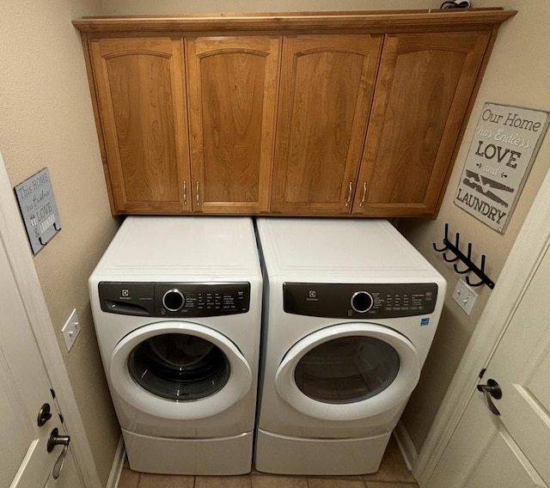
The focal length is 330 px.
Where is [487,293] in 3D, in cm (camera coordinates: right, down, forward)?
(80, 19, 126)

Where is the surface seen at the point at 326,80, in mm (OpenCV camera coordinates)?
(209, -658, 1340)

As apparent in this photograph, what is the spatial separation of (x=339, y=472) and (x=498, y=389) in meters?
0.95

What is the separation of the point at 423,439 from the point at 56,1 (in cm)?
235

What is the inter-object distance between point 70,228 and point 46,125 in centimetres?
34

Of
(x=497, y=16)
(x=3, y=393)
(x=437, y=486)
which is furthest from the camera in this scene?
(x=437, y=486)

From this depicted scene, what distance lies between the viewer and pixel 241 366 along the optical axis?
4.07ft

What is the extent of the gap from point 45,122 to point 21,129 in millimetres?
135

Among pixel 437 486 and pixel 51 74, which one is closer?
pixel 51 74

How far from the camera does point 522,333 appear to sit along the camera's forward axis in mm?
1056

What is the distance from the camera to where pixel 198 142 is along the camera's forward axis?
4.72 ft

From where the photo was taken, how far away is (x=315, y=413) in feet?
4.51

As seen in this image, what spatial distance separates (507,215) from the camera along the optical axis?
118 cm

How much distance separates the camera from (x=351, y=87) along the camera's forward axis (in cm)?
136

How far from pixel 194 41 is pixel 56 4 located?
1.46ft

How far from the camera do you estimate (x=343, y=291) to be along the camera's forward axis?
3.88 feet

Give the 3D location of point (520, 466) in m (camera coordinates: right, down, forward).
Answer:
(0.75, 0.69, 1.03)

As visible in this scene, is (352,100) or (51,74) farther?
(352,100)

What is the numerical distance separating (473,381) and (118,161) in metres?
1.71

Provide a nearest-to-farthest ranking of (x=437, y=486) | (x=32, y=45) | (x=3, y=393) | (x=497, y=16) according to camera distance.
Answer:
1. (x=3, y=393)
2. (x=32, y=45)
3. (x=497, y=16)
4. (x=437, y=486)

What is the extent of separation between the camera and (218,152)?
147 cm

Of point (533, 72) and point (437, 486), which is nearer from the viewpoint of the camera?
point (533, 72)

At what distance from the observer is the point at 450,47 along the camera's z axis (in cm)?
129
